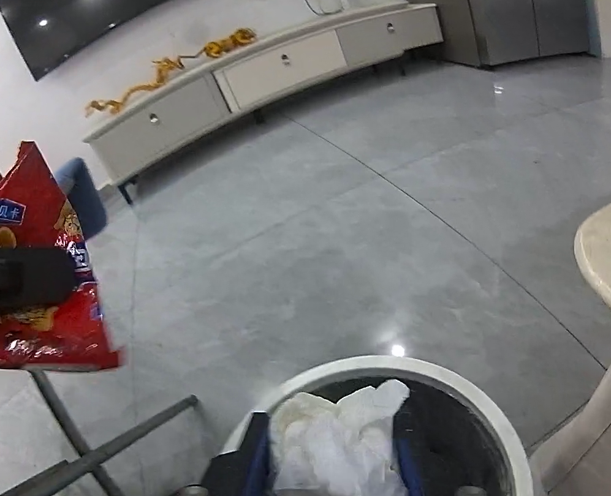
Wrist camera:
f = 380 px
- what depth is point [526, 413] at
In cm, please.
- 43.4 centimeters
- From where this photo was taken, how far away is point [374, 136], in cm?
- 127.9 centimeters
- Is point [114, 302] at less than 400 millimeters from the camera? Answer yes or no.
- no
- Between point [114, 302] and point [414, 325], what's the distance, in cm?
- 87.9 centimeters
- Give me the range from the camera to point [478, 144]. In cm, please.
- 104.4 centimeters
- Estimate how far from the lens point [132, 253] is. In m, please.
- 1.239 meters
